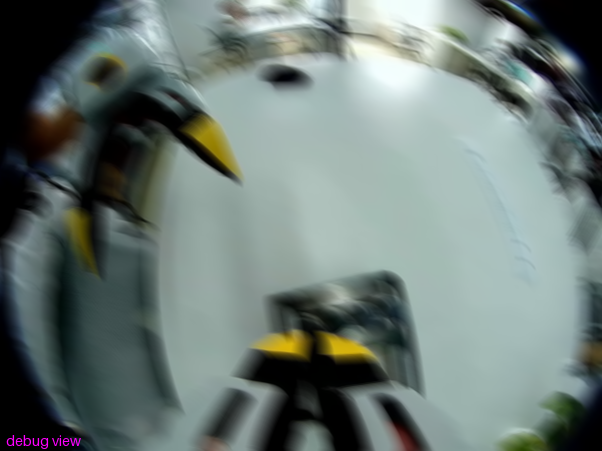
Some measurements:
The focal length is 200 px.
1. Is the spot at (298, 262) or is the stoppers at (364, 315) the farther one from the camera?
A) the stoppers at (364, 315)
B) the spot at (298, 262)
B
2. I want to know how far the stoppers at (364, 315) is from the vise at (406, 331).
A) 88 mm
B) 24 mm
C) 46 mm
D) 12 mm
A
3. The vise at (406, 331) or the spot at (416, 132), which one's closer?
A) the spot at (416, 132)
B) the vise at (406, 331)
B
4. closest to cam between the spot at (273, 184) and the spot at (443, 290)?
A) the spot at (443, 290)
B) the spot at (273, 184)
A
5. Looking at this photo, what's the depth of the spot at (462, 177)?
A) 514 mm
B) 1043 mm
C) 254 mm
C
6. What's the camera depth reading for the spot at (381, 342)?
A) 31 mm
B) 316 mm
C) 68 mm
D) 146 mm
D
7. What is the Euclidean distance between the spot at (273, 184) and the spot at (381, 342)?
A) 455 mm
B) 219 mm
B
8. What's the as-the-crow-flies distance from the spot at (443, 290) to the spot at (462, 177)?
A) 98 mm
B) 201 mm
B
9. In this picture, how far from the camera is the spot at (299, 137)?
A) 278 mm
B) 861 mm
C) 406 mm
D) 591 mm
A
